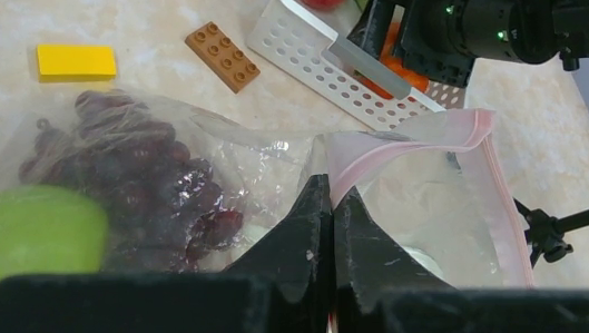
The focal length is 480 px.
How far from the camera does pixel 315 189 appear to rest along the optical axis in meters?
0.133

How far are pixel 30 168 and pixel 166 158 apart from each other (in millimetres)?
82

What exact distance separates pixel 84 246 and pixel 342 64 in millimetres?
251

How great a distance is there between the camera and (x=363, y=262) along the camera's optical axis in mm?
86

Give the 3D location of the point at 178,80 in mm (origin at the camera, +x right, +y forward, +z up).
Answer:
(-95, 402, 71)

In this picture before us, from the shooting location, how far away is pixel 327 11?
0.517 m

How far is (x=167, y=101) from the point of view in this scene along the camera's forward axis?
37.4 centimetres

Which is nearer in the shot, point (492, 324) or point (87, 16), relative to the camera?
point (492, 324)

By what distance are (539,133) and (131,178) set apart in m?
0.560

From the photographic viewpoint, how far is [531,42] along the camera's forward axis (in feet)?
0.982

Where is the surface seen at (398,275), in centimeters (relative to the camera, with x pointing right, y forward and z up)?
(1.7, 8.0, -1.8)

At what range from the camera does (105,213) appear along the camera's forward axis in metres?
0.280

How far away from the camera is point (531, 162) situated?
1.986ft

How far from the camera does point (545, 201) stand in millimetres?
586

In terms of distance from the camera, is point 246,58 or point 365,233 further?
point 246,58

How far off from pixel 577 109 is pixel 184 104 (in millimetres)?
635

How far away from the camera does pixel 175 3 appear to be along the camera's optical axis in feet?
1.408

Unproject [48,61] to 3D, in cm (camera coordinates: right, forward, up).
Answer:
(-17.2, 34.4, 7.4)

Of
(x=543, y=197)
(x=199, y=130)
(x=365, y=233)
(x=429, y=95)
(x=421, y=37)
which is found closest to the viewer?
(x=365, y=233)

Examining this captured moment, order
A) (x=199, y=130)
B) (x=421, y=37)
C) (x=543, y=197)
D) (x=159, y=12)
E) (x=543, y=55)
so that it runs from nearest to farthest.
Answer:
(x=543, y=55), (x=199, y=130), (x=421, y=37), (x=159, y=12), (x=543, y=197)

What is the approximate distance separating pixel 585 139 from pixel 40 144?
0.713 meters

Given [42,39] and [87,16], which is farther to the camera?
[87,16]

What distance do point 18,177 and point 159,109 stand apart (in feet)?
0.316
